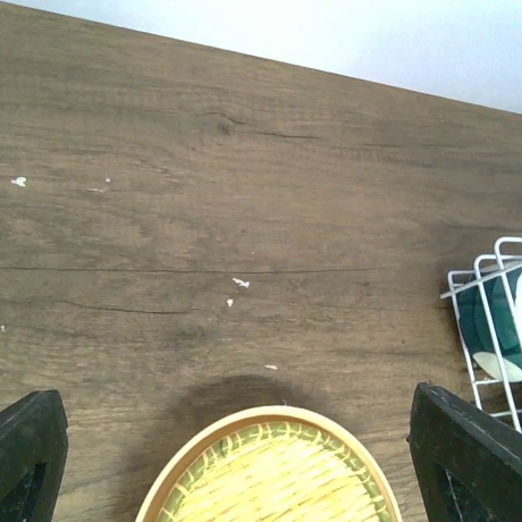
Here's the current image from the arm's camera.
On which side, left or right, of the fingers is the woven plate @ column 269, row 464? Use a full sentence.
From the hand's current position, the woven plate is to the right.
Determine if the end effector, advanced 10 in along its pointing direction, would still be short of the woven plate. Yes or no?
No.
In the wrist camera's image, what's the vertical gap between the woven plate and the gripper's pointing direction? Use a full sentence.
The gripper-frame vertical offset from the gripper line to the woven plate comes out to 7.4 in down.
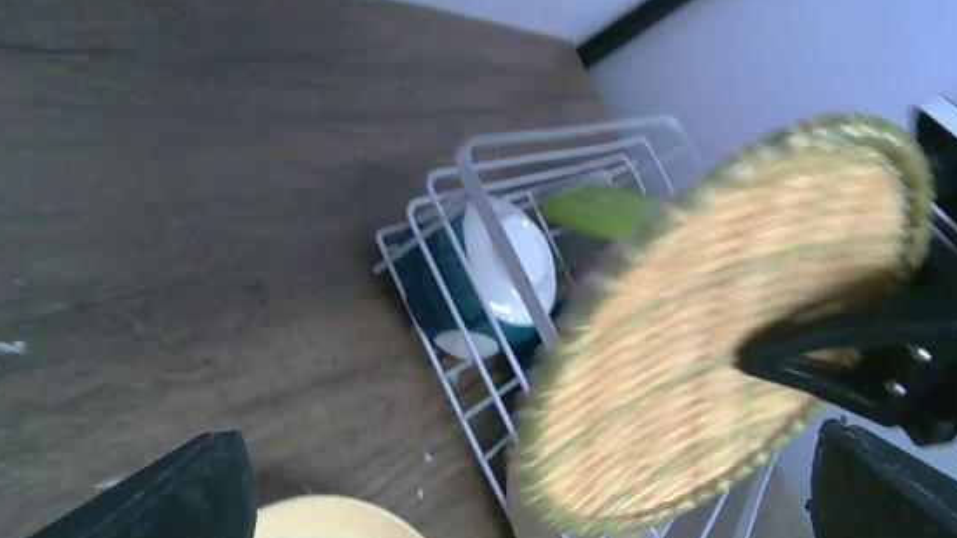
On which side, left or right, of the fingers is the woven plate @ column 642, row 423? Use a full sentence.
From the hand's current position, the woven plate is to the right.
Determine if the end effector, advanced 10 in along its pointing direction, would still be short of the woven plate. Yes or no?
No.
